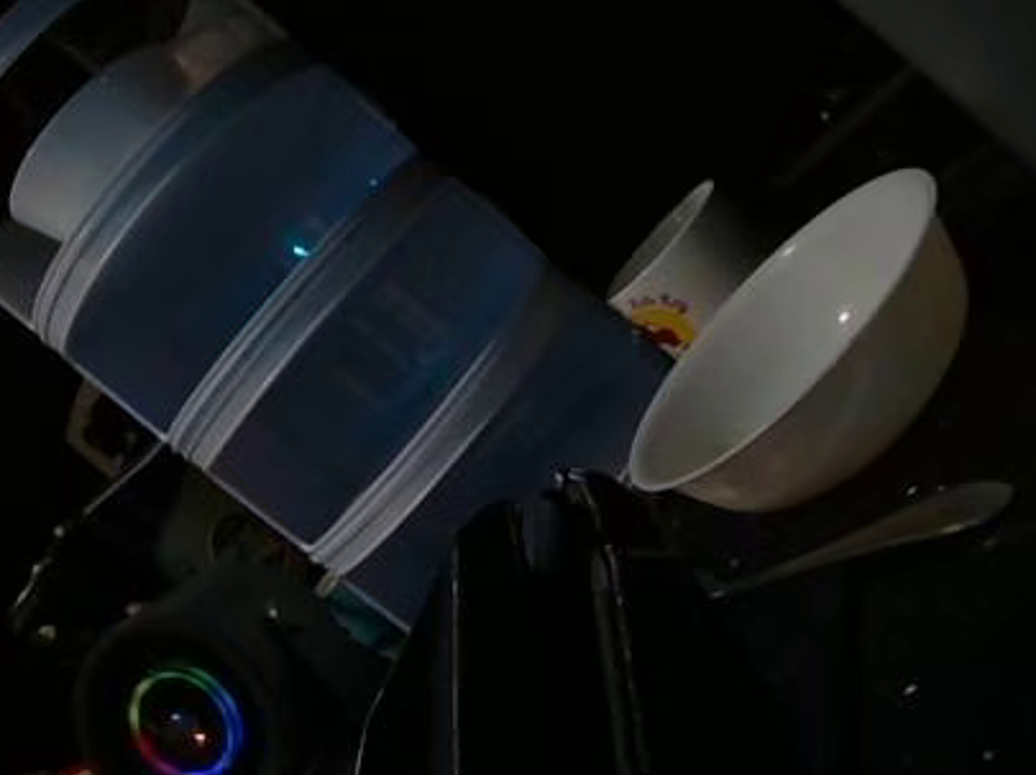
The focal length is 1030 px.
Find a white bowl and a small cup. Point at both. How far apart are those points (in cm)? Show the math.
White bowl: at (755, 443), depth ≈ 34.5 cm
Small cup: at (686, 267), depth ≈ 53.7 cm
Offset across the image ≈ 7.9 cm
Depth offset = 53.7 − 34.5 = 19.2 cm
Total distance = √(offset across the image² + depth offset²) = √(7.9² + 19.2²) = 20.8 cm
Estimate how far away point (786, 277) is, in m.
0.467
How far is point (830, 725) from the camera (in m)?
0.286
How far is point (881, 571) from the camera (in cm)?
31.7
